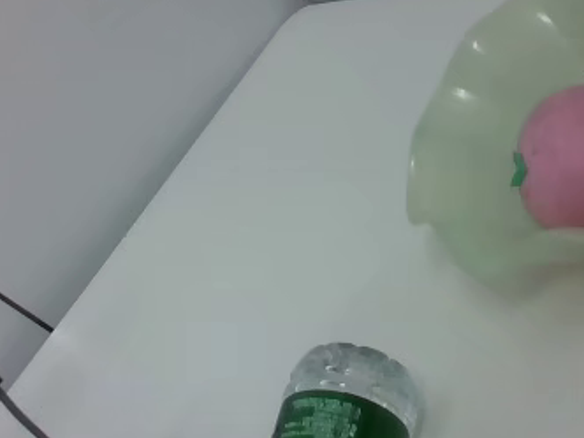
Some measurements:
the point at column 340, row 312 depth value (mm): 592
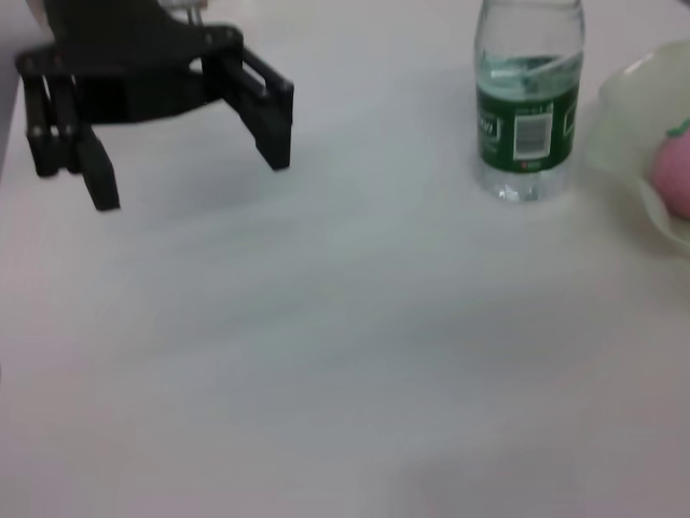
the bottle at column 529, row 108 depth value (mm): 370
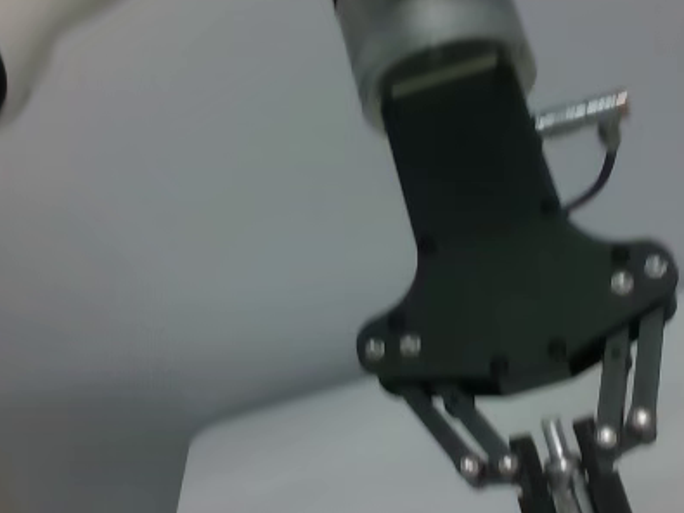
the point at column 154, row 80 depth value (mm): 797
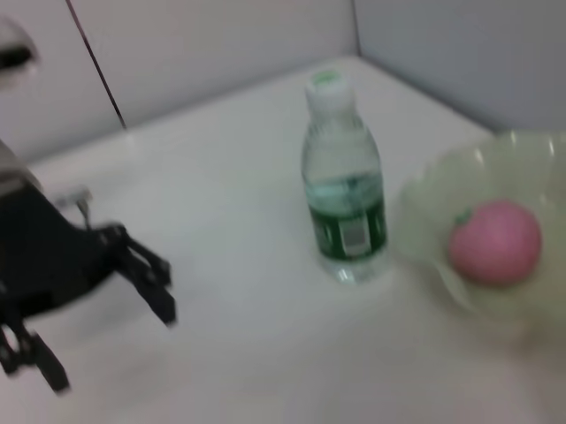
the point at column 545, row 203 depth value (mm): 453
